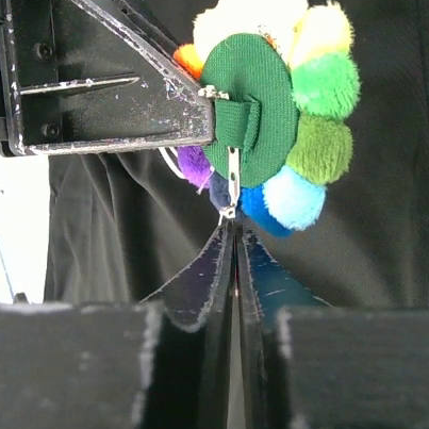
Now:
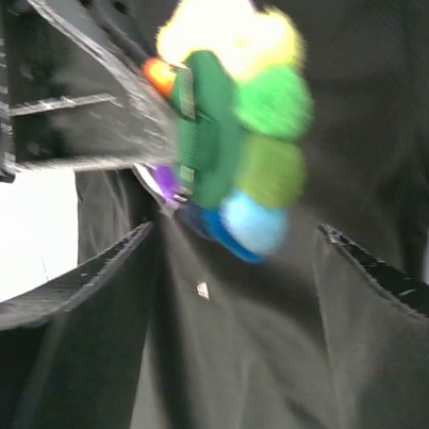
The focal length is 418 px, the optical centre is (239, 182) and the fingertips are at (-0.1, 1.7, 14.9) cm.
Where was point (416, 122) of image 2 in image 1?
out of view
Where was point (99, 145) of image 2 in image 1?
[118, 126]
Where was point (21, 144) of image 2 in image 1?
[30, 124]
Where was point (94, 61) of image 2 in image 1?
[119, 41]
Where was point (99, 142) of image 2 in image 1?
[118, 123]
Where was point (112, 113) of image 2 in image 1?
[136, 94]
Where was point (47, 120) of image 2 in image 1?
[58, 101]
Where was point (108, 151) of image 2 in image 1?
[129, 132]
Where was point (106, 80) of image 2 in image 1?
[133, 61]
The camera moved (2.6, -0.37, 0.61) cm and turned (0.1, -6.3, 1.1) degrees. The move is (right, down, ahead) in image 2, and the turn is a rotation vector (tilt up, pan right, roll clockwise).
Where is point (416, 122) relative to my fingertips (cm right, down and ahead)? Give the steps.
Match in image 1: out of view, so can't triangulate
Depth by eye ≈ 13.1 cm
Right of the camera = (x - centre x) * depth / focal length = (416 - 239) * 13.1 / 418 = 5.5 cm
Down from the camera = (y - centre y) * depth / focal length = (122 - 182) * 13.1 / 418 = -1.9 cm
From the fingertips = (right, down, depth) - fingertips = (5.5, -1.9, 13.1) - (-0.1, 1.7, 14.9) = (5.6, -3.6, -1.8) cm
Would the fingertips close on that exact spot? no
